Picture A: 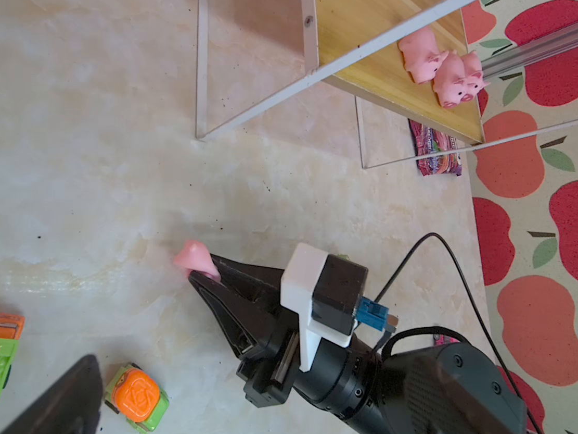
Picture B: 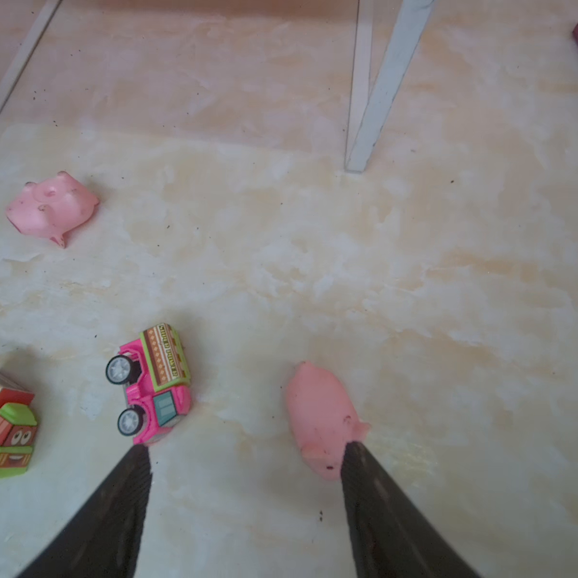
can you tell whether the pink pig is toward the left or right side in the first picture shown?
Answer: Right.
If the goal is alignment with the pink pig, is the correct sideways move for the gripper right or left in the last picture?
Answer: Left.
